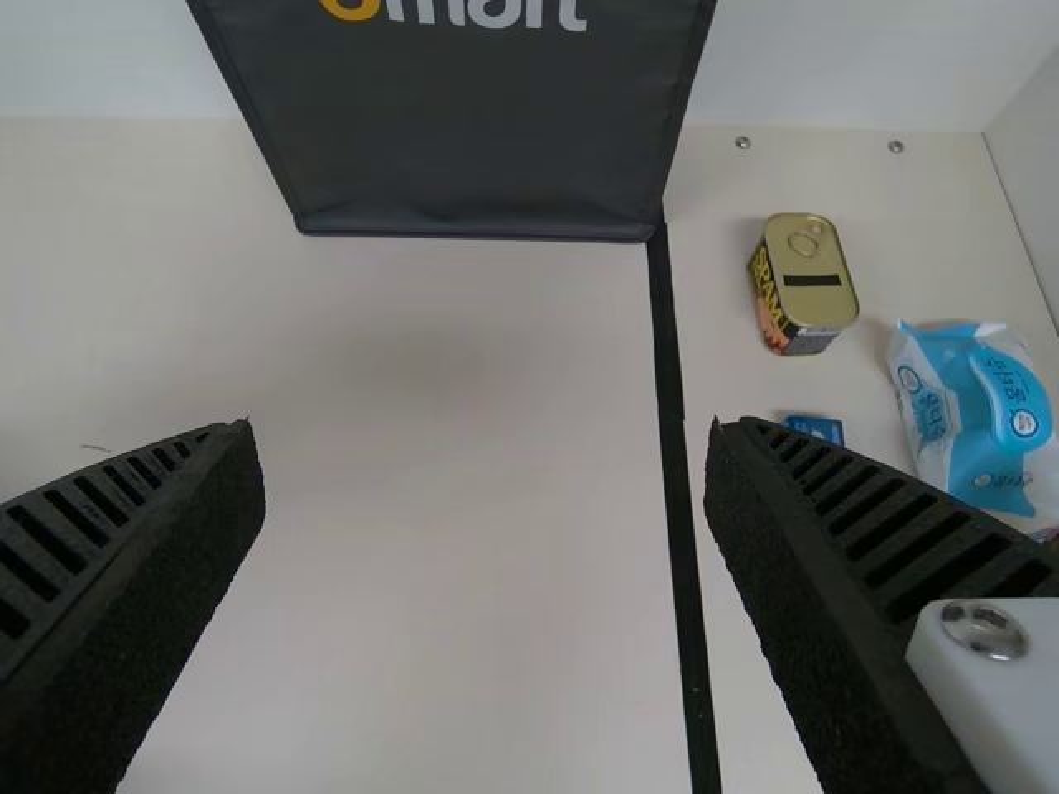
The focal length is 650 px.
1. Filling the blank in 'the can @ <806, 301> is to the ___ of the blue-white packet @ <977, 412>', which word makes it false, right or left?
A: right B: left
A
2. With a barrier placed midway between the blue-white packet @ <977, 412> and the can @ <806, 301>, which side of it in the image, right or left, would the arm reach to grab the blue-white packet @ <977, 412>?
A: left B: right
B
